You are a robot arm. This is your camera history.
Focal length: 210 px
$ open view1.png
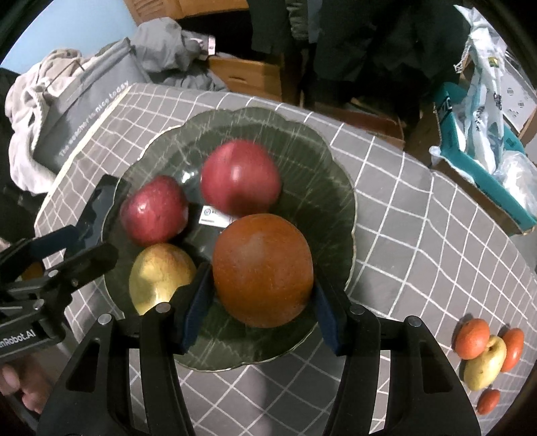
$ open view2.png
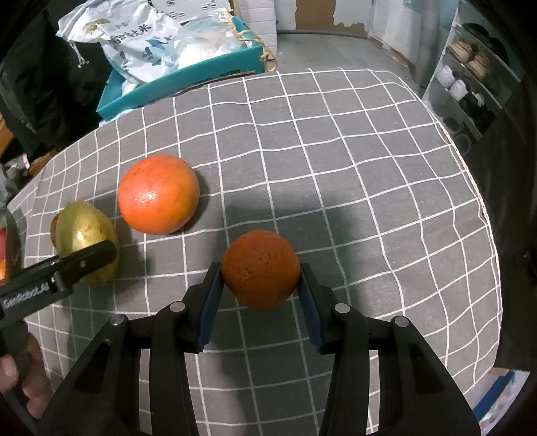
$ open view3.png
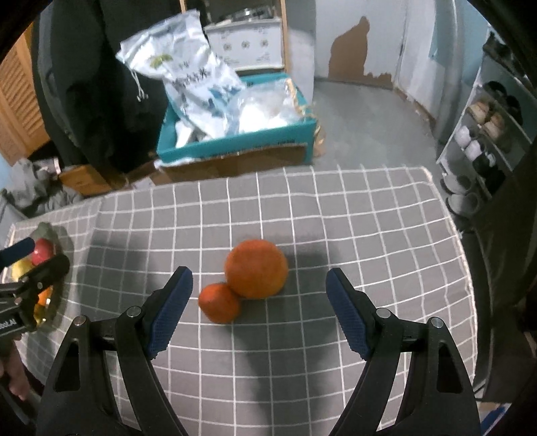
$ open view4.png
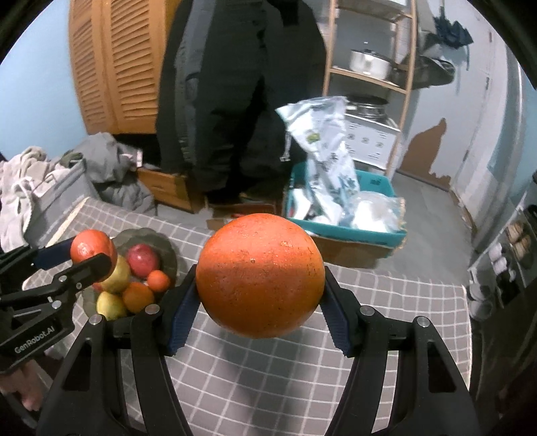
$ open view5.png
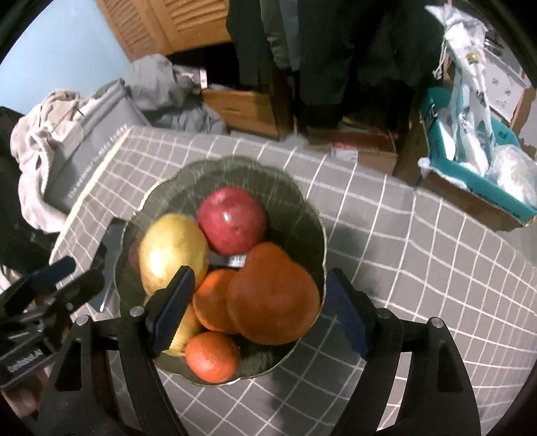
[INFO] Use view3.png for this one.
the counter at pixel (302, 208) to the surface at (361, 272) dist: 11.4 cm.
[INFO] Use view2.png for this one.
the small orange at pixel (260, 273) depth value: 9.7 cm.
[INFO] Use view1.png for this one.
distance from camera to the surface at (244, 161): 15.8 cm.
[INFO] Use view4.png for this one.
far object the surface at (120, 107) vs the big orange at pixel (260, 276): The surface at (120, 107).
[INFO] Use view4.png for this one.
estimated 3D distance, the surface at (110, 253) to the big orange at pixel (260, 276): 13.5 cm.
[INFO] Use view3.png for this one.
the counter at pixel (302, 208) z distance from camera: 26.8 cm.
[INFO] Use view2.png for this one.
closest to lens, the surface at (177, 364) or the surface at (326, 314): The surface at (177, 364).
